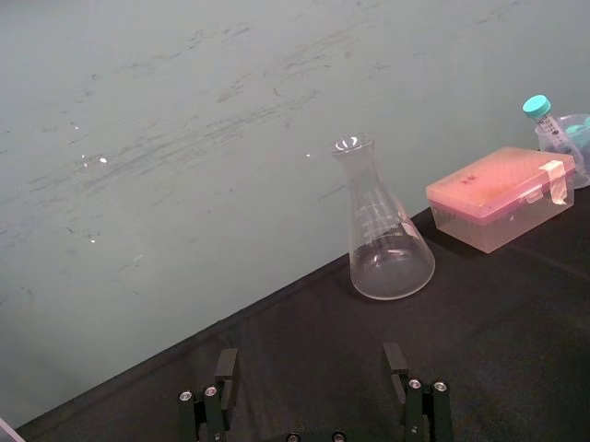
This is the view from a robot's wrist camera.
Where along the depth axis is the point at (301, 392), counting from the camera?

11.1 in

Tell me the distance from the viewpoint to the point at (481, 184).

13.8 in

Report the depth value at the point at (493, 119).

27.7 in

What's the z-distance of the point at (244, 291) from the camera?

26.0 in

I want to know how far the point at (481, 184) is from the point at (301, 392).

9.9 in

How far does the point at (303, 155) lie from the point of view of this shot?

24.3 in

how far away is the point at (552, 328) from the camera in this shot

9.4 in

